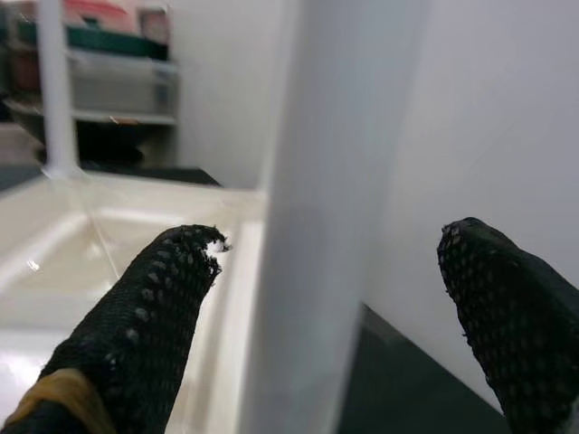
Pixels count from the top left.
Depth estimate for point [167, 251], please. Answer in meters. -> 0.079
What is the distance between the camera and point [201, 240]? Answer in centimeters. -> 9.0
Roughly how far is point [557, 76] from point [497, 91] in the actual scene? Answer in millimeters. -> 44
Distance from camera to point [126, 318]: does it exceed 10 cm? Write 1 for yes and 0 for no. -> 0
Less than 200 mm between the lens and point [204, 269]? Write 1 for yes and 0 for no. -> 1
